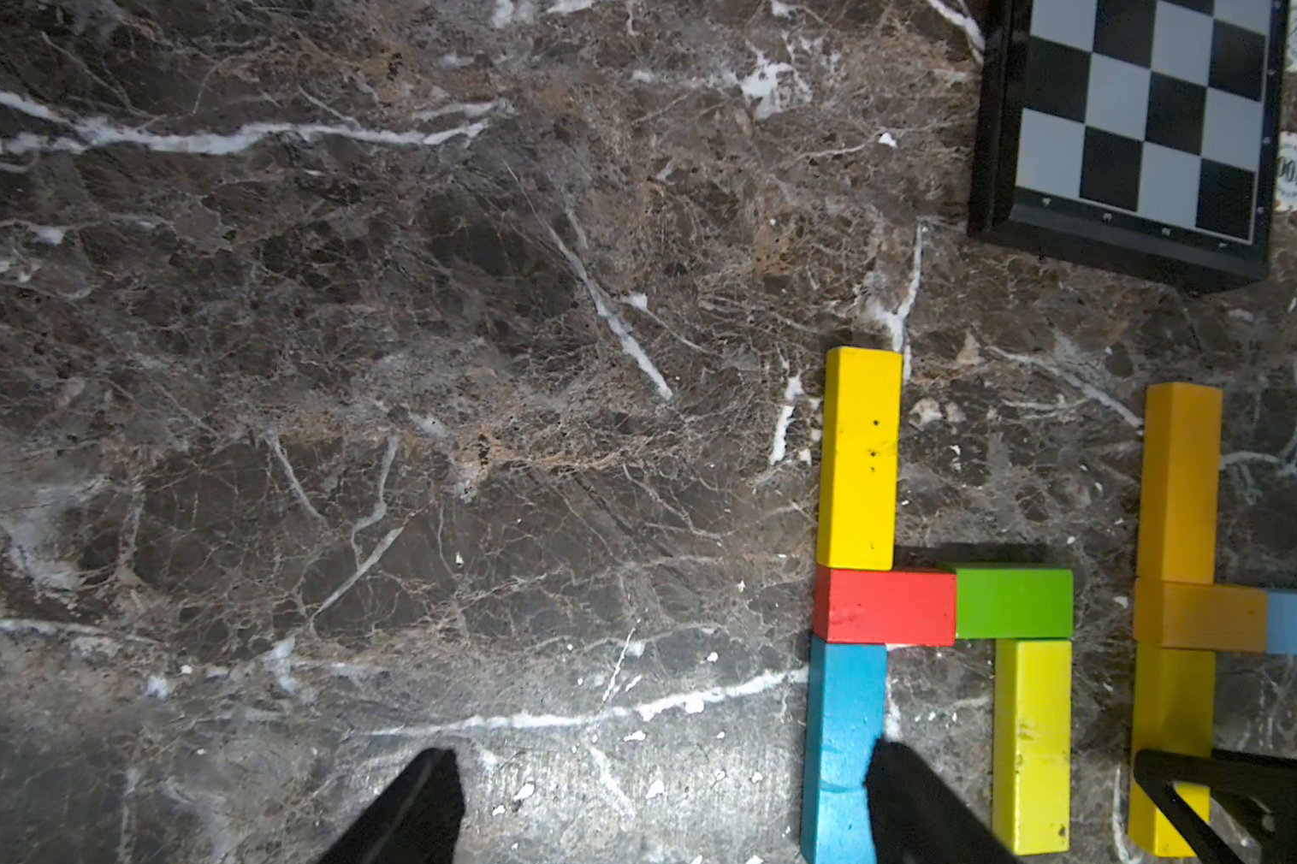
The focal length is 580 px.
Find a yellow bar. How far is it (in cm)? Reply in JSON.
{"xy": [1031, 663], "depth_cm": 26.0}
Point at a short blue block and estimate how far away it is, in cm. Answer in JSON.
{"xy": [849, 666], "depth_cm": 24.5}
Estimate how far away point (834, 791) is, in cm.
24.2
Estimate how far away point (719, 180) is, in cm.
25.8
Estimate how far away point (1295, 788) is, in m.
0.199
